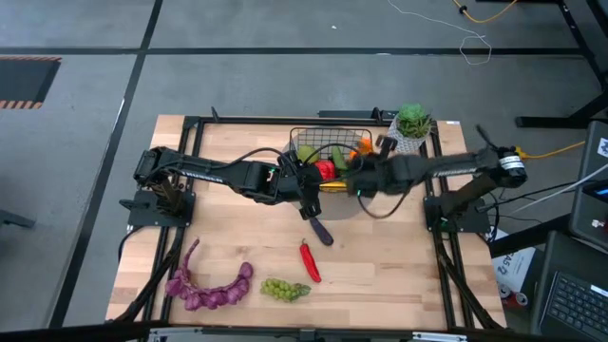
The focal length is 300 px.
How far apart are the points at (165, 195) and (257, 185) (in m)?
0.344
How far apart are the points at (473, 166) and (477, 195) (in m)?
0.205
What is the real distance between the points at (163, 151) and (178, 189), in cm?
30.1
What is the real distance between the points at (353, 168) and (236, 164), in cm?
32.0
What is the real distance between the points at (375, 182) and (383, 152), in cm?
13.4
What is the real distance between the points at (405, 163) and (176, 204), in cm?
65.6
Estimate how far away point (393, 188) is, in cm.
68.0
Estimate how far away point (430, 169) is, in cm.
66.4
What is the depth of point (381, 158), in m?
0.825
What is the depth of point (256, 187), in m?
0.624
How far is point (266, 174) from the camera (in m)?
0.652
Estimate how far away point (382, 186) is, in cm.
70.2
